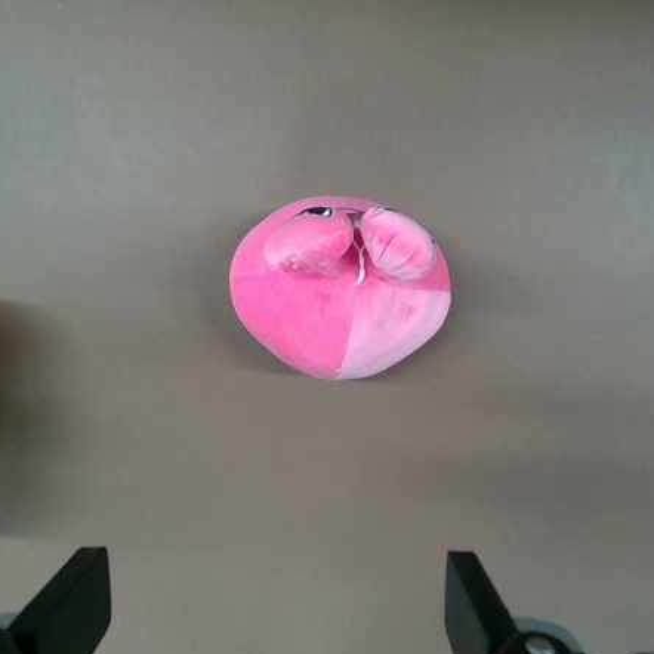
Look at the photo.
How far is the toy from where the fingertips are?
=> About 10.5 inches.
